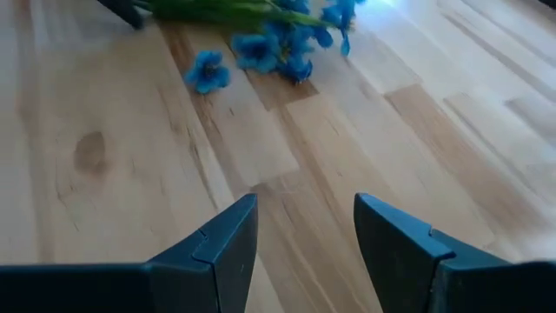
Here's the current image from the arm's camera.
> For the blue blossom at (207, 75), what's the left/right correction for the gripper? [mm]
Looks like 68 mm to the left.
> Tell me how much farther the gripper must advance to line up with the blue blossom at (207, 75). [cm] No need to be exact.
Close to 12 cm.
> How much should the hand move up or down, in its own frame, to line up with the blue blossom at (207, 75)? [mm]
Move the gripper 40 mm up.
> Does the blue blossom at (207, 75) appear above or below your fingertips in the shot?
The blue blossom at (207, 75) appears above the fingertips in the shot.
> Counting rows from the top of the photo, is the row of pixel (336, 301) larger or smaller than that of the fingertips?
The row number is larger for pixel (336, 301).
